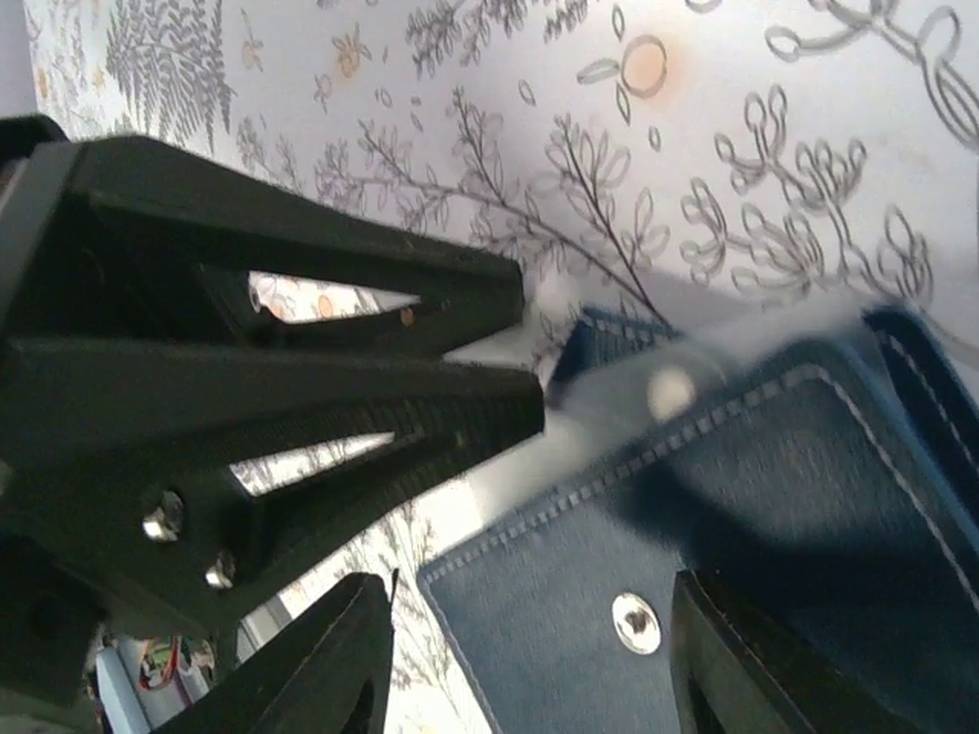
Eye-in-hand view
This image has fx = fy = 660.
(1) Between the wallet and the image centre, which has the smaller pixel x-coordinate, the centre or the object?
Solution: The centre.
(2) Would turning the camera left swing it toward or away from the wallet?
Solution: Away from.
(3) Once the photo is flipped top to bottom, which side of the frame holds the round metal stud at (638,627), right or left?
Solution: Right.
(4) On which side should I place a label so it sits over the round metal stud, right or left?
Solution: Right.
